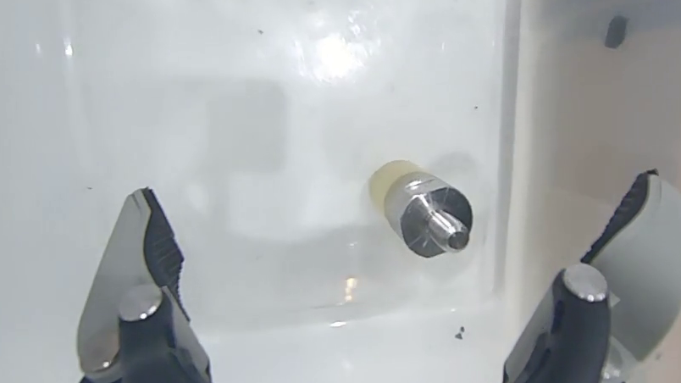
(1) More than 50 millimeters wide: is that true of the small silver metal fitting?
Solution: No.
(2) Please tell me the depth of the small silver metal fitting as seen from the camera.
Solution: 128 millimeters.
